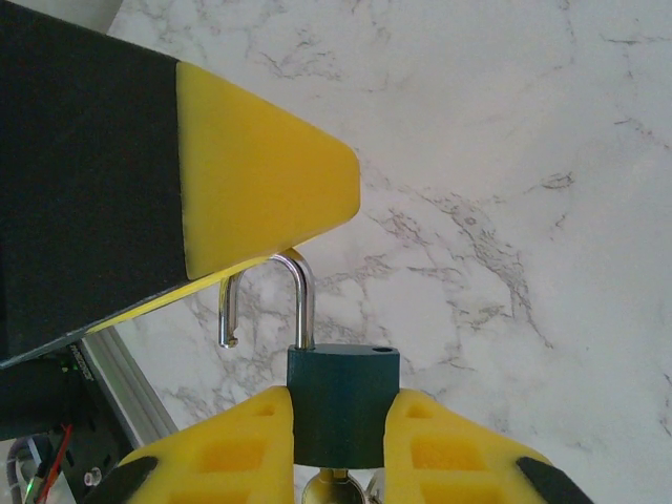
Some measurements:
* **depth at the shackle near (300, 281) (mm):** 94
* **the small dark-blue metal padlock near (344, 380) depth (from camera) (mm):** 86
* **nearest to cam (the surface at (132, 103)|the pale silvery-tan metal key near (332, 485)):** surface at (132, 103)
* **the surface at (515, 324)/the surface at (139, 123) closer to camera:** surface at (139, 123)
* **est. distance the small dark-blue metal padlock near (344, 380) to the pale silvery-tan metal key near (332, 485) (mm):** 24
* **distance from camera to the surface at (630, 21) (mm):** 192
